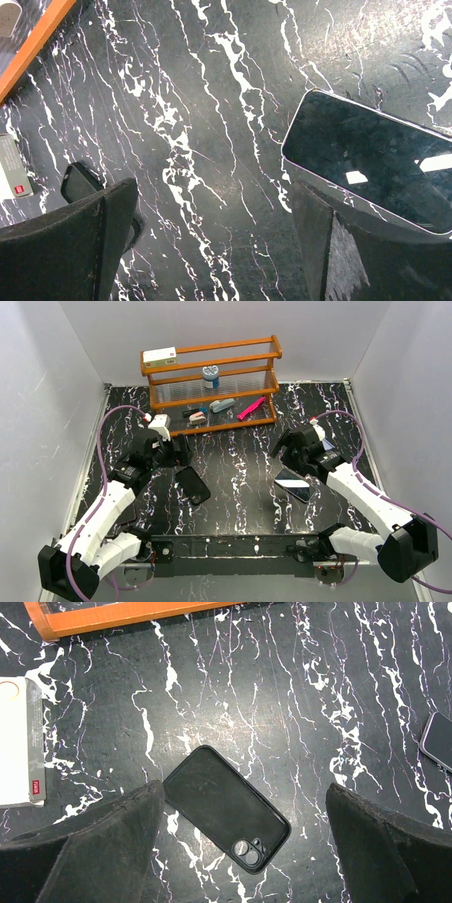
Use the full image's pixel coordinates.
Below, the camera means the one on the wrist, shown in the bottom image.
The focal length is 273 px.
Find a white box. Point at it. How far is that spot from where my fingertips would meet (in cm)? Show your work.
Where the fingertips would meet: pixel (244, 787), depth ≈ 14.9 cm
White box: pixel (13, 749), depth ≈ 22.8 cm
Ahead = object depth - fingertip depth = 22.8 - 14.9 = 7.9 cm
Right of the fingertips ≈ -19.8 cm
Down from the fingertips ≈ -2.3 cm
Distance = sqrt(ahead^2 + right^2 + down^2) = sqrt(7.9^2 + (-19.8)^2 + (-2.3)^2) = 21.4 cm
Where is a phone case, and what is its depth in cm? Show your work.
Pixel: (226, 806)
Opposite edges: (179, 765), (275, 854)
Size in pixels = sqrt((275 - 179)^2 + (854 - 765)^2) = 131 px
Real size ≈ 15.2 cm
Depth = focal length * real size / size in pixels = 273 * 15.2 / 131 = 31.7 cm
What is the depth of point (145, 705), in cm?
29.4
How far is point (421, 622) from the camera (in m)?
0.425
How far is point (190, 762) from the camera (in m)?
0.302
